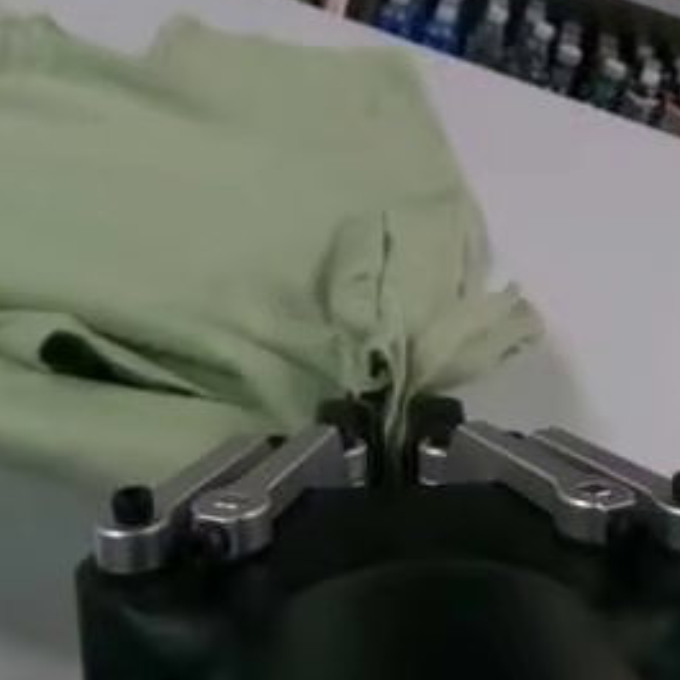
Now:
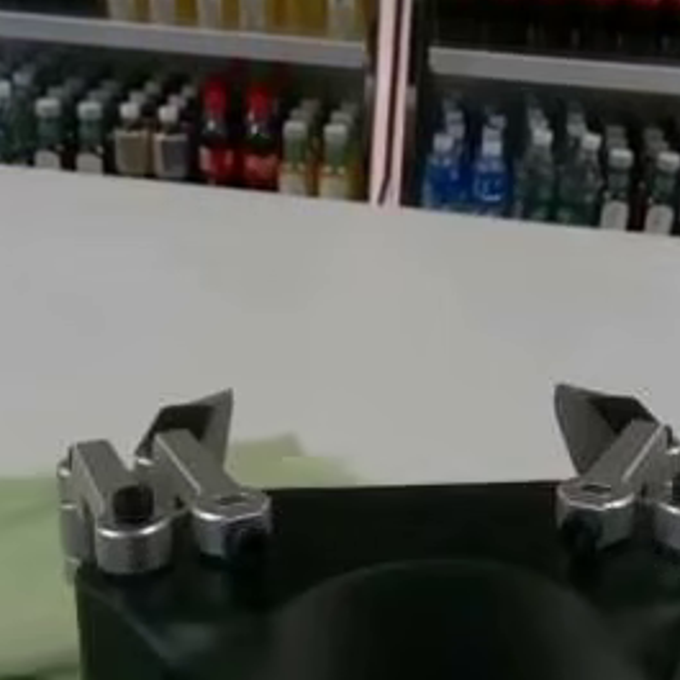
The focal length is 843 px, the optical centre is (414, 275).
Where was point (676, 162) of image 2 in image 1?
[621, 72]
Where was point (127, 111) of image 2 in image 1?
out of view
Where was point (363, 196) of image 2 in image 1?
hidden
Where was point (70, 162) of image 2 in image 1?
out of view
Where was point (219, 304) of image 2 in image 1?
[94, 36]
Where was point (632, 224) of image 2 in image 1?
hidden
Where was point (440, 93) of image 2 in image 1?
out of view
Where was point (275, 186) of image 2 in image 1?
out of view
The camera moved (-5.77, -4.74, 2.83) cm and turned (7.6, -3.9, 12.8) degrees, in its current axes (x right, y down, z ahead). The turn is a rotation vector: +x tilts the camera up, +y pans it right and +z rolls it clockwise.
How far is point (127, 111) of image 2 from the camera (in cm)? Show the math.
In image 1: out of view, so can't triangulate
Estimated depth ~ 145.3 cm
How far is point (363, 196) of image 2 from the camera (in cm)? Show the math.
In image 1: hidden, so can't triangulate
Estimated depth ~ 148.6 cm
